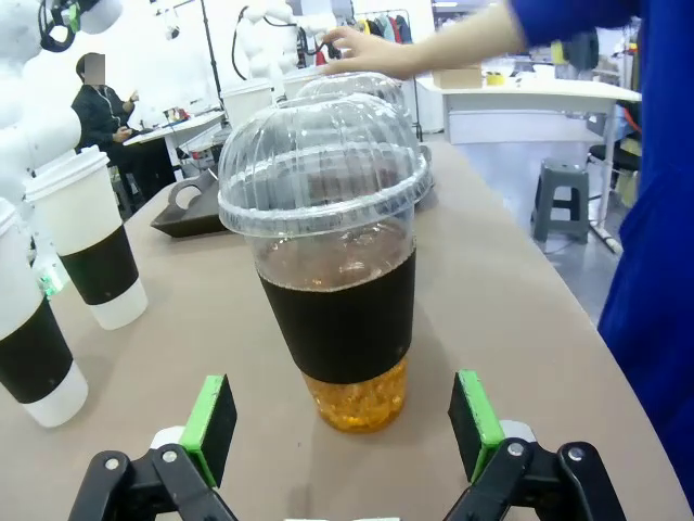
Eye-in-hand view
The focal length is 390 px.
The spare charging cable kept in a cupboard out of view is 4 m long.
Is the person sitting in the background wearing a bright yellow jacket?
No, it's dark.
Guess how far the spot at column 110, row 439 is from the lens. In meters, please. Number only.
0.23
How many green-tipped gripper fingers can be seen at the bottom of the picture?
Two
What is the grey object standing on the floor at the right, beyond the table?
It's a grey stool.
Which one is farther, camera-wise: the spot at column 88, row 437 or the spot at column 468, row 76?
spot at column 468, row 76
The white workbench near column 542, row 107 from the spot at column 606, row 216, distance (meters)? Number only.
1.10
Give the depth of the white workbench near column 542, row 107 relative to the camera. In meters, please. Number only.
1.53
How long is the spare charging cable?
4 m
